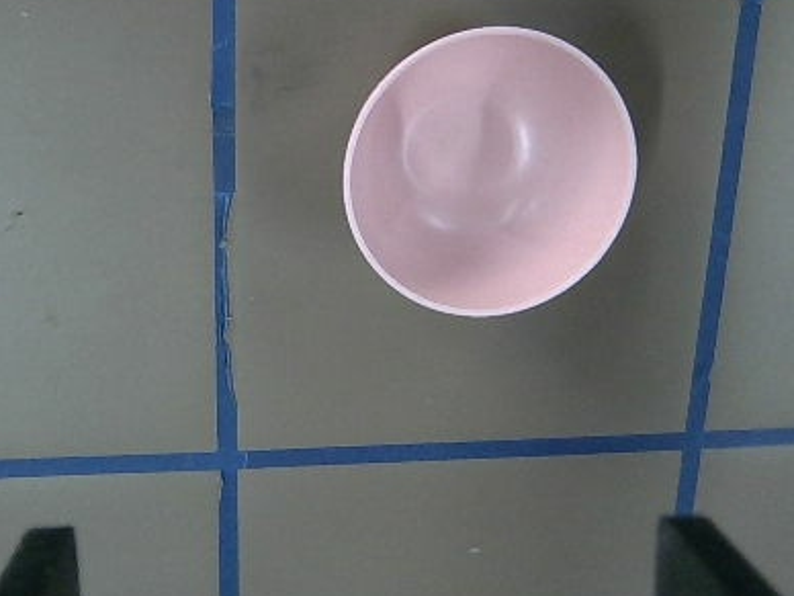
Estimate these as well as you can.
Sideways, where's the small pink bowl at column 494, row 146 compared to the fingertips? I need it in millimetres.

right 77 millimeters

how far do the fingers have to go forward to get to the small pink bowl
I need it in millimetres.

272 millimeters

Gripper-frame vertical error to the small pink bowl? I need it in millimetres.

up 55 millimeters

